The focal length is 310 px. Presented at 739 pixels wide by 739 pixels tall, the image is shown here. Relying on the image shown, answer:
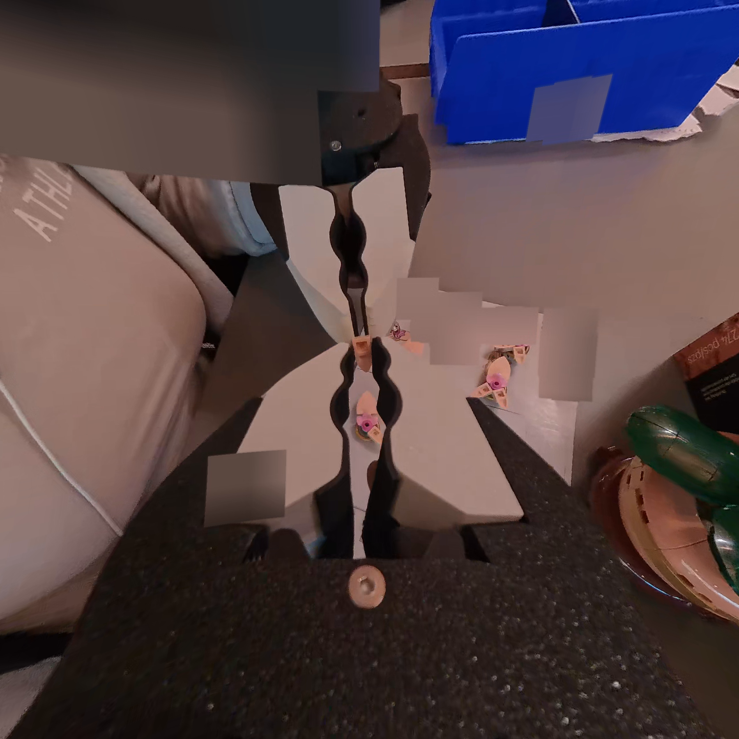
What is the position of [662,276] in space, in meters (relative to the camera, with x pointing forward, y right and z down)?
(0.278, 0.259, -0.083)

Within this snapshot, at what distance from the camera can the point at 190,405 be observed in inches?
10.53

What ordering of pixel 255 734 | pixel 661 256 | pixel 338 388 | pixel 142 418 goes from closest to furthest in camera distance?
pixel 255 734, pixel 338 388, pixel 142 418, pixel 661 256

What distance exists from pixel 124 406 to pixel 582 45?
1.605ft

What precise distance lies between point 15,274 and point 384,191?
0.18m

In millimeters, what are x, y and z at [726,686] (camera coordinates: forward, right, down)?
(160, 182, 161)

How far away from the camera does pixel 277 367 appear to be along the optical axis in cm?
27.2

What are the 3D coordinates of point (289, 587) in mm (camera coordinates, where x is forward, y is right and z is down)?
(49, -12, 34)

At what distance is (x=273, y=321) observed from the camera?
29.6 cm

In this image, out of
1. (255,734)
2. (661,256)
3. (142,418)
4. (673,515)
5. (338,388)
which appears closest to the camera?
(255,734)

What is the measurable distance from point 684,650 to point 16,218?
0.41 meters

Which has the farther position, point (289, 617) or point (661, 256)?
point (661, 256)

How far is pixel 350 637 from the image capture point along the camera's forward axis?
4.4 cm

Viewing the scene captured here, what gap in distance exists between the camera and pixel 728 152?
0.34 metres

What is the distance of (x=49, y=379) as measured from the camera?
5.97 inches

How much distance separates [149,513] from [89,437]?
0.14 metres

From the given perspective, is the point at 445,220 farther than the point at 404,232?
Yes

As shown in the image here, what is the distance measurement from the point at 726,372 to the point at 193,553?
30.1cm

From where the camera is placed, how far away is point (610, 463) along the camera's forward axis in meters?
0.20

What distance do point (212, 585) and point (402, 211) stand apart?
0.16 m

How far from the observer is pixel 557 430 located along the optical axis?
226 millimetres

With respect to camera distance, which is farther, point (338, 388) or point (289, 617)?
point (338, 388)

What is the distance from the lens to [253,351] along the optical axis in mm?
282
